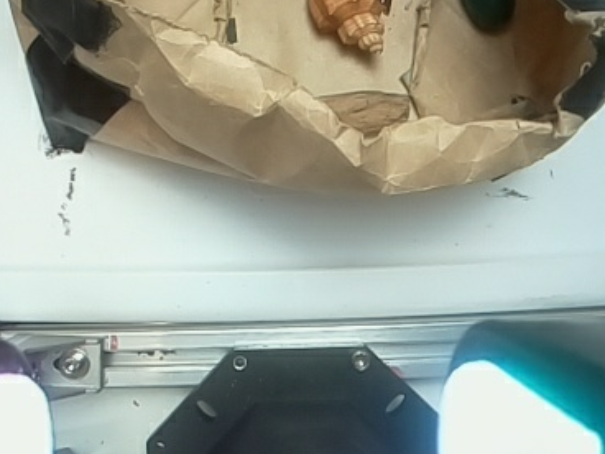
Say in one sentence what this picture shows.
A crumpled brown paper container with black patches holds a spiral shell and other items on a white surface, with a metal rail and a black bracket below it.
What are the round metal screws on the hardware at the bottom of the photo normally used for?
They are normally used to fasten parts together.
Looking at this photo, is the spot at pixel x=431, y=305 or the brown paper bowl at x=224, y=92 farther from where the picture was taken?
The spot at pixel x=431, y=305
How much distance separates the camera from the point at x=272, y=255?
Approximately 29.0 centimeters
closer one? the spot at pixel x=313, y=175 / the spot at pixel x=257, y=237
The spot at pixel x=313, y=175
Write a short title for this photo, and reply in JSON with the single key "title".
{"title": "Spiral Seashell in a Crumpled Paper Container"}
